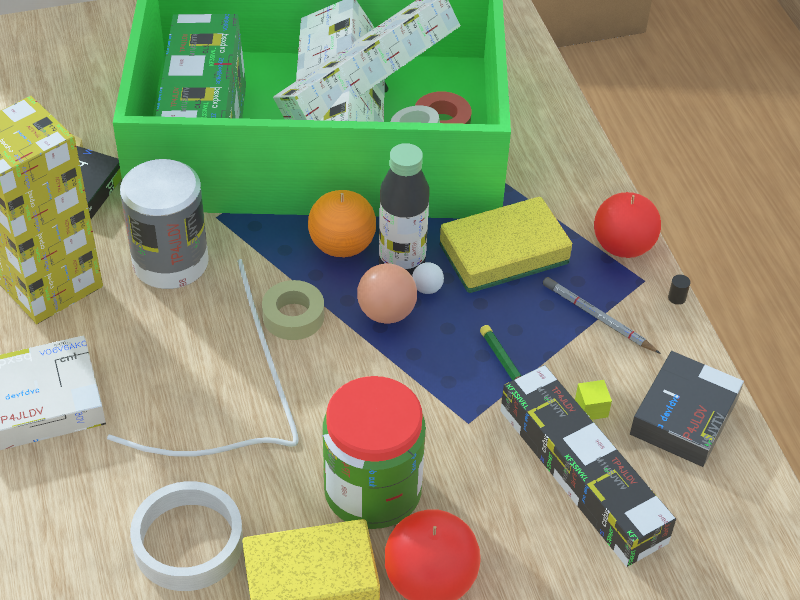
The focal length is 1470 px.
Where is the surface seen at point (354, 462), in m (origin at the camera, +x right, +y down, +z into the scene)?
(-0.037, 0.130, 1.176)

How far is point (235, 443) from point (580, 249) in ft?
1.341

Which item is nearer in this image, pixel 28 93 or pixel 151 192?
pixel 151 192

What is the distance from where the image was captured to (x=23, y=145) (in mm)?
1261

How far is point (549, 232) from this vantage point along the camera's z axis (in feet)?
4.729

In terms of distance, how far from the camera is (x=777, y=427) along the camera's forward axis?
2475 mm

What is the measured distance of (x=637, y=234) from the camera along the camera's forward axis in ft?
4.656

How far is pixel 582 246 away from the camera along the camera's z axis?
147.0cm

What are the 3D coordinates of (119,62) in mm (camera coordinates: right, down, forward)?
(-313, -265, 1638)

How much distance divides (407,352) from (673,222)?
1514mm

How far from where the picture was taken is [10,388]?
1.300 metres

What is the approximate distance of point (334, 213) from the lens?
140.9 cm

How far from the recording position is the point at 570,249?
4.716ft

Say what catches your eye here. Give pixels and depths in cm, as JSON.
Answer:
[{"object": "box", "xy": [587, 466], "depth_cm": 124.7}]

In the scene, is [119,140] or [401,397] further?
[119,140]

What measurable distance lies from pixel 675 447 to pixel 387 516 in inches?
10.57

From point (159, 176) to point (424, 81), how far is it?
1.257ft

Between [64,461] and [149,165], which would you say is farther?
[149,165]
